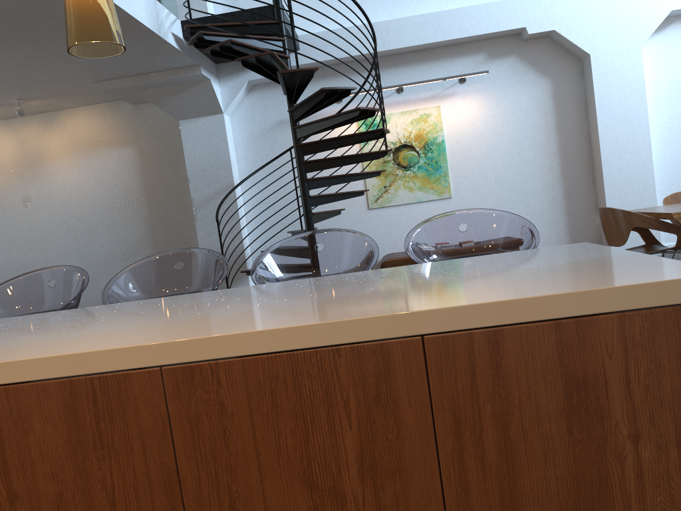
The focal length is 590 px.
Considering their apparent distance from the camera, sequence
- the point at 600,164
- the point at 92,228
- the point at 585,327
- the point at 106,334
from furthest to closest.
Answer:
the point at 92,228 > the point at 600,164 > the point at 106,334 > the point at 585,327

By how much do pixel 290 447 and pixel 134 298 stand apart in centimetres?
155

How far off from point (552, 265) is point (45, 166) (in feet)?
26.9

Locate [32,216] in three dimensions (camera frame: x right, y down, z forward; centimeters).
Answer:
(-431, -55, 826)

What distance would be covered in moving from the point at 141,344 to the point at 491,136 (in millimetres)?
7010

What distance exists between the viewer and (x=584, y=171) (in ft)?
24.8

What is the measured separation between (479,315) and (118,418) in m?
0.80

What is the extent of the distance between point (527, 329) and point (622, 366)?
199mm

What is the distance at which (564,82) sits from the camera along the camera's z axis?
7.49 metres

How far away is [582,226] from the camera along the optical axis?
25.0 feet

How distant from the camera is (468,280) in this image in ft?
5.00

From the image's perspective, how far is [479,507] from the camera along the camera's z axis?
4.03 feet

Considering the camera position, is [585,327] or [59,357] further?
[59,357]

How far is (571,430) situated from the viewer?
3.93 ft

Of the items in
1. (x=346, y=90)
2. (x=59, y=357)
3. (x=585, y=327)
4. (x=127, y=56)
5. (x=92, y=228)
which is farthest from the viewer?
(x=92, y=228)

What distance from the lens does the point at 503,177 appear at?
7.66m

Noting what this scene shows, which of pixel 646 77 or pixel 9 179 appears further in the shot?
pixel 9 179

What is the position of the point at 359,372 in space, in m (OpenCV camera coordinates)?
(0.04, 0.24, 1.23)

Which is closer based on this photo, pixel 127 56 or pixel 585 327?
pixel 585 327

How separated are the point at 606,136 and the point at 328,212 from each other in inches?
140

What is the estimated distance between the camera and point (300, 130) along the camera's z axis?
6.29 m

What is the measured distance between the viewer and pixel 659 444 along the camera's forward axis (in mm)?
1186

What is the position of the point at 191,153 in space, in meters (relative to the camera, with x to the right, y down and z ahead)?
(-1.95, -1.33, 7.69)
